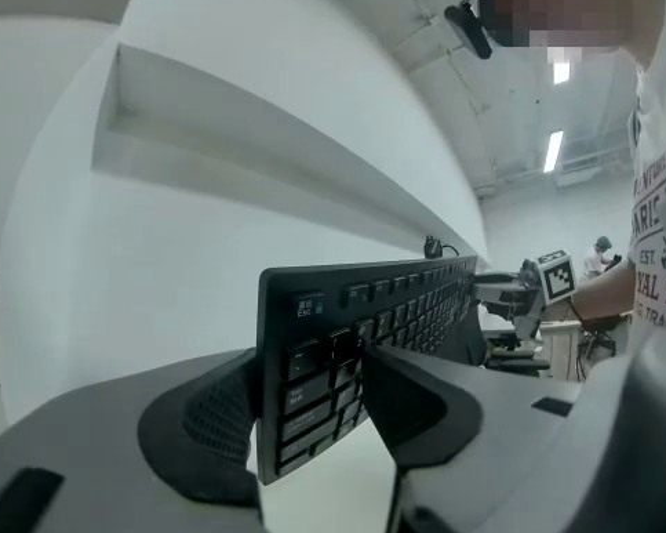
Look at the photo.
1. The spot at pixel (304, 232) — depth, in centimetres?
Maybe 55.6 cm.
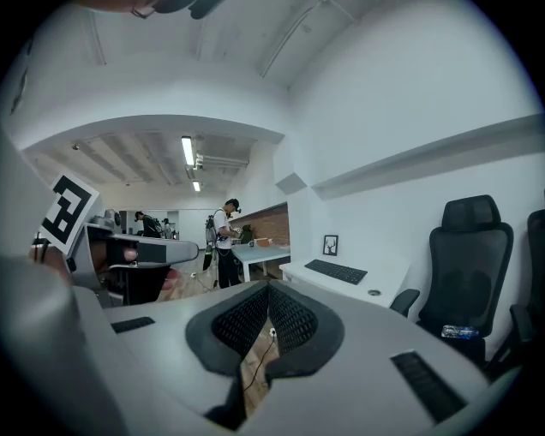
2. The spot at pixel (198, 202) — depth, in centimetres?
Maybe 574.1 cm.
